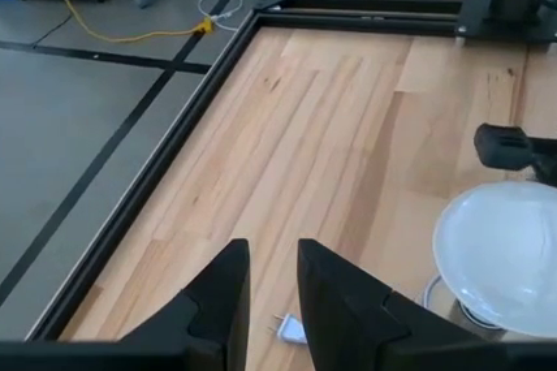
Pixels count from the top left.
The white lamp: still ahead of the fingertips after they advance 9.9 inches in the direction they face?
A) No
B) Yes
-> A
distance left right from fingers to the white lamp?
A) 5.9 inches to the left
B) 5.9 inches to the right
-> B
